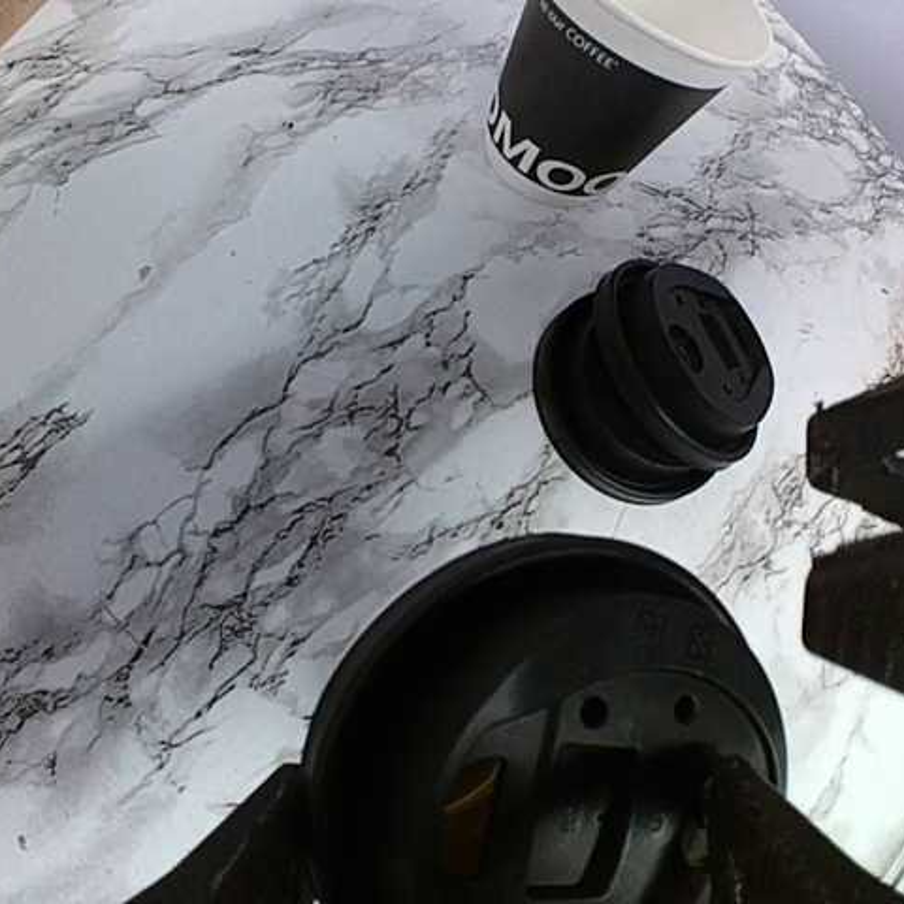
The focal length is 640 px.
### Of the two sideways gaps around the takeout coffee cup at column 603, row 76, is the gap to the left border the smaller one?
No.

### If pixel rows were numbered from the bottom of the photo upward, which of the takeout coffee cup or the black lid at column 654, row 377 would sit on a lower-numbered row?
The black lid.

